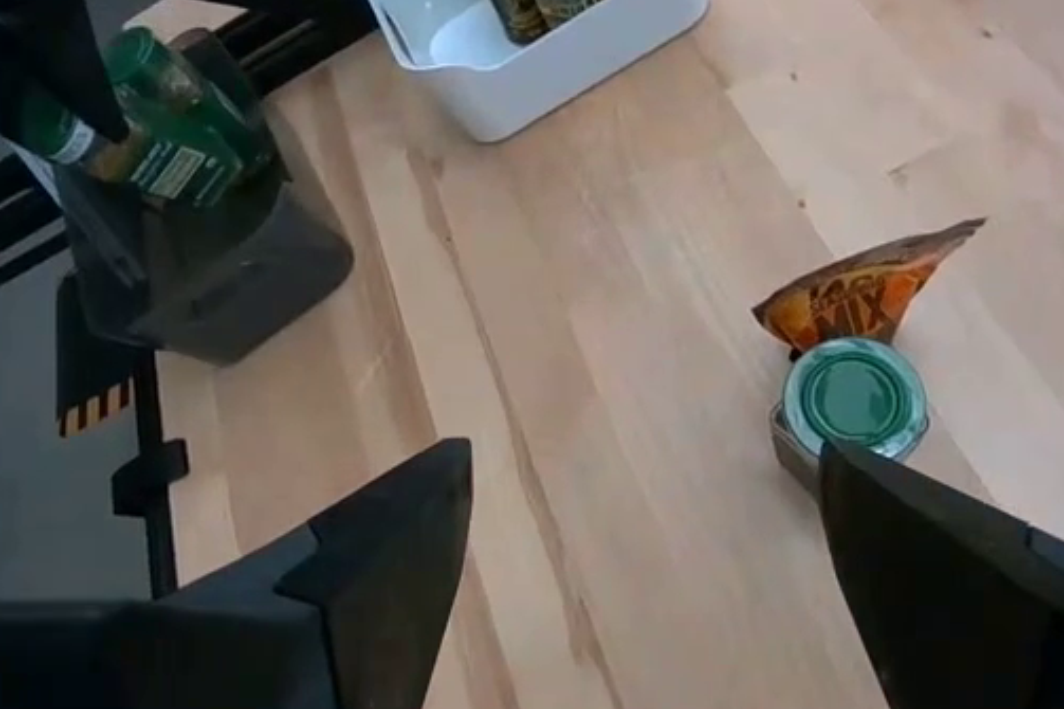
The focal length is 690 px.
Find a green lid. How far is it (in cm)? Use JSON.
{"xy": [853, 386], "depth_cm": 22.6}
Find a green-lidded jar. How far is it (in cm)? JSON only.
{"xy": [157, 79], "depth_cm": 42.2}
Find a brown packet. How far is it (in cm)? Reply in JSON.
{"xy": [847, 299], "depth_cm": 28.5}
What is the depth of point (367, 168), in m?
0.477
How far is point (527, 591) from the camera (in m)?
0.340
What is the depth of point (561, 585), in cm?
33.7
